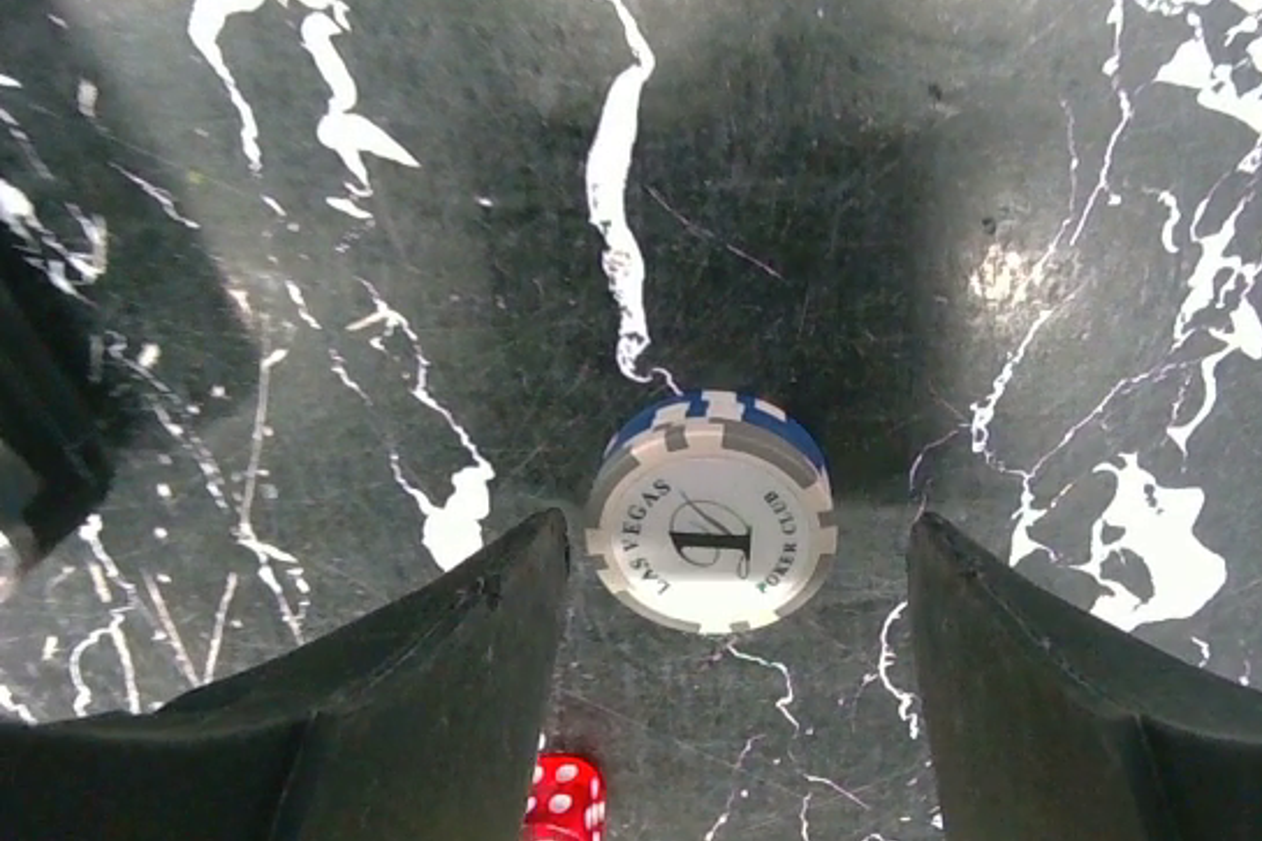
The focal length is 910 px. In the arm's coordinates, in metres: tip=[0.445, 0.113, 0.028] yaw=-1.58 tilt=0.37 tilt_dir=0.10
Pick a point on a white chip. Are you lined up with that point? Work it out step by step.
White chip: at (707, 531)
Where the gripper would land: (733, 535)
Gap right in the picture ≈ -0.004 m
Gap up in the picture ≈ 0.004 m
Picture right, in the arm's axes = (cos(yaw), sin(yaw)) = (cos(-1.58), sin(-1.58)) = (-0.009, -1.000)
Picture up, in the arm's axes = (-sin(yaw), cos(yaw)) = (1.000, -0.009)
Move = gap right × picture right + gap up × picture up = -0.004 × (-0.009, -1.000) + 0.004 × (1.000, -0.009) = (0.004, 0.004) m
Goal = tip + move = (0.445, 0.113) + (0.004, 0.004) = (0.449, 0.117) m
Distance to move = √(0.004² + 0.004²) = 0.006 m
Lined up (within 0.02 m)? 0.006 < 0.02, so yes
